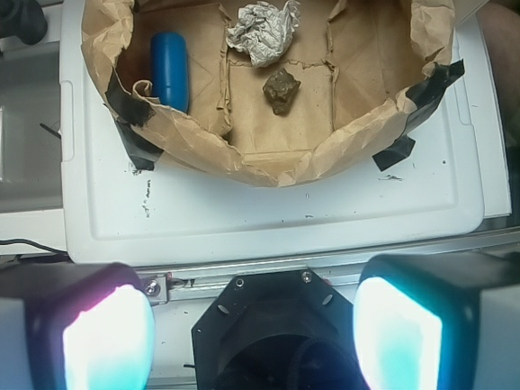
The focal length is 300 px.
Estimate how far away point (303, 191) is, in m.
0.29
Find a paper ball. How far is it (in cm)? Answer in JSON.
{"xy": [262, 30], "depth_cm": 26.6}
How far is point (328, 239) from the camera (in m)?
0.28
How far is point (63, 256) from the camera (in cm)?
29.4
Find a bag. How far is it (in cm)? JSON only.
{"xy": [282, 159], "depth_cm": 28.5}
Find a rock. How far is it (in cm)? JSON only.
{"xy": [282, 90], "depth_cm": 26.8}
